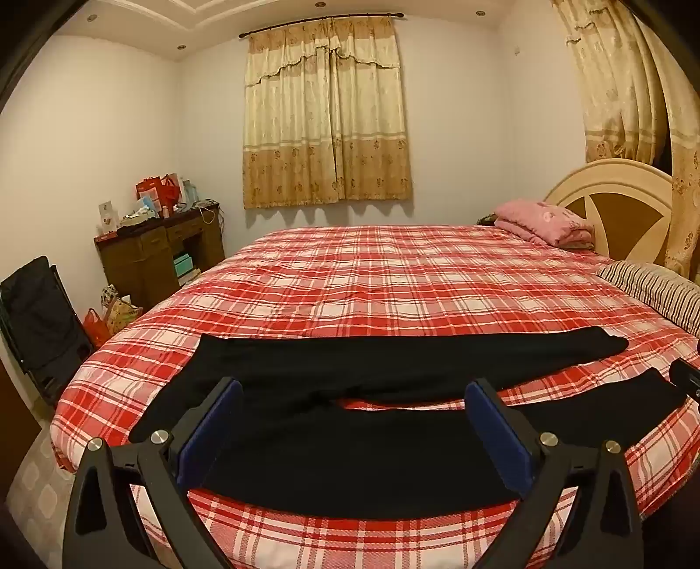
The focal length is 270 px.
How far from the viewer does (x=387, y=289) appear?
680 millimetres

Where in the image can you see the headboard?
(613, 205)

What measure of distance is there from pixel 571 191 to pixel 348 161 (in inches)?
68.93

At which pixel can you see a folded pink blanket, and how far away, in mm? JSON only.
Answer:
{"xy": [547, 220], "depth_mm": 1050}

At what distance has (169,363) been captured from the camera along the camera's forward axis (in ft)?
1.273

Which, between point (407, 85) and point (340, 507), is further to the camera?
point (407, 85)

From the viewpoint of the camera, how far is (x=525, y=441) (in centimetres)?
6.3

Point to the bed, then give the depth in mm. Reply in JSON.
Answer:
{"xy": [372, 279], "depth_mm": 739}

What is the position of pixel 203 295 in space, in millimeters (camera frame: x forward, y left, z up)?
(630, 390, 15)

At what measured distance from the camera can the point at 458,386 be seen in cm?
33.7

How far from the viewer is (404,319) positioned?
21.21 inches

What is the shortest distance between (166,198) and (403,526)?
2.606 metres

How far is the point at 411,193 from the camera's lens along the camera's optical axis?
7.227 ft

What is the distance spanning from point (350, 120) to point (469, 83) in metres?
1.195

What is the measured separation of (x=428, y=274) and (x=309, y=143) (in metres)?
1.881

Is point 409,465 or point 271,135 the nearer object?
point 409,465

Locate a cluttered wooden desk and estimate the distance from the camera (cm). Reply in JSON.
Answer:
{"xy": [158, 249], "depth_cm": 151.8}

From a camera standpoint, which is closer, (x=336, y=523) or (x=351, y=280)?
(x=336, y=523)

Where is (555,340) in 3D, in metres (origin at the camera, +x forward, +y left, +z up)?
(0.401, -0.387, -0.075)

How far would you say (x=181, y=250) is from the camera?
1969 mm

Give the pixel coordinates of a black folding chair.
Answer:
(40,320)

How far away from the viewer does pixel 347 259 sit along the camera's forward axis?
3.047 ft
